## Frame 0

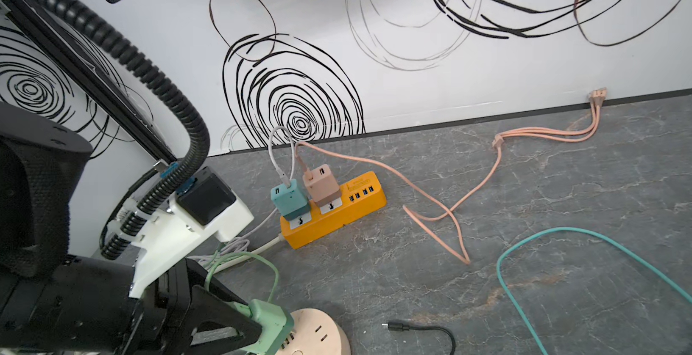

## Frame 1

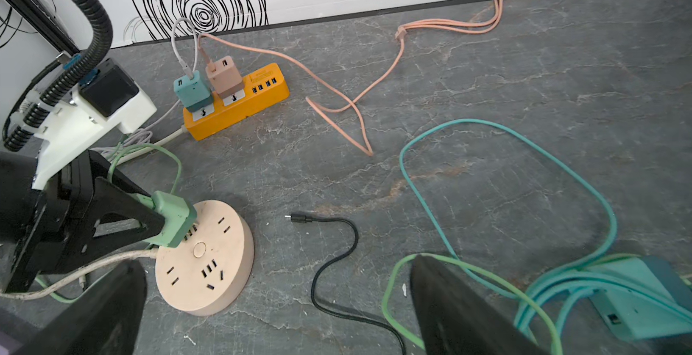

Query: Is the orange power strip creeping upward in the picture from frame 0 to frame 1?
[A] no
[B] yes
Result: [B] yes
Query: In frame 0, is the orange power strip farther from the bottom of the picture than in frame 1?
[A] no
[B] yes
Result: [A] no
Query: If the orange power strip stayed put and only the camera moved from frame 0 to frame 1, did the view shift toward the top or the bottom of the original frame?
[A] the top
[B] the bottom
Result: [B] the bottom
